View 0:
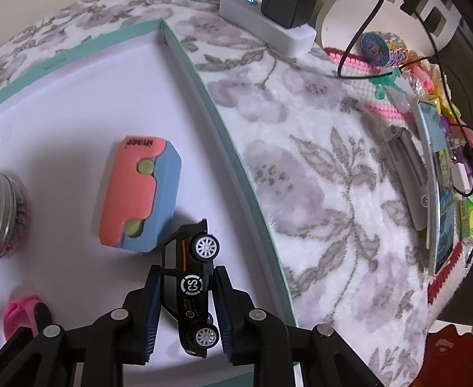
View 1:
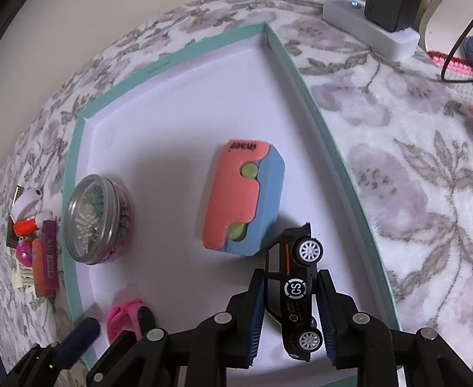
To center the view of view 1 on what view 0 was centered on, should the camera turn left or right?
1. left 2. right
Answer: 2.
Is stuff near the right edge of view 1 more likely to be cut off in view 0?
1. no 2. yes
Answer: 1.
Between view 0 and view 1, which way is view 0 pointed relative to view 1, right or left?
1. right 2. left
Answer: 1.
